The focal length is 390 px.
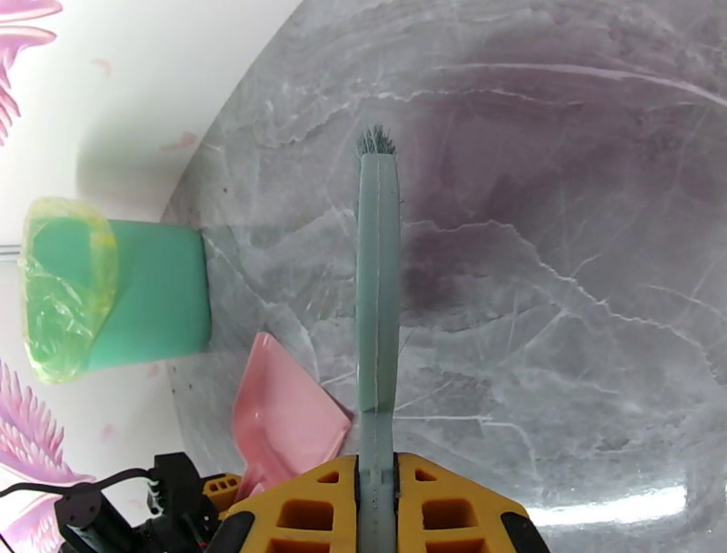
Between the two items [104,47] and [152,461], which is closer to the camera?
[104,47]

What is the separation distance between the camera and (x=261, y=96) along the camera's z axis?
0.375m

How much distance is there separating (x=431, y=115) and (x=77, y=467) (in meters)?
0.894

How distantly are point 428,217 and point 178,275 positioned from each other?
14.72 inches

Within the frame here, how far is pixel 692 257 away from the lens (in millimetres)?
118

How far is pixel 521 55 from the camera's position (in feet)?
0.560

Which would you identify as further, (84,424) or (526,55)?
(84,424)

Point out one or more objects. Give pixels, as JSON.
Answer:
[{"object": "brush", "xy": [377, 273]}]

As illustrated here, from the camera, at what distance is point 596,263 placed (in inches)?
6.01

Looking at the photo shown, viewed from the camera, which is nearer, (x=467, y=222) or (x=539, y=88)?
(x=539, y=88)

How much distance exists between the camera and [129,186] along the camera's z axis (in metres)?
0.556

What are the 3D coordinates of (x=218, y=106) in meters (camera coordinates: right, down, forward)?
(-0.213, -0.234, 0.456)

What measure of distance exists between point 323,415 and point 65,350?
0.315 metres

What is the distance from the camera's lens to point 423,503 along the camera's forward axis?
0.068 m

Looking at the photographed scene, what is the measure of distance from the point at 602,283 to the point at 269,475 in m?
0.349

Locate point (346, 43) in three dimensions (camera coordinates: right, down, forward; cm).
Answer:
(-2.2, -19.3, 27.3)

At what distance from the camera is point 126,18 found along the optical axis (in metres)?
0.255

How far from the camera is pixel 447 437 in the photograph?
0.702 ft
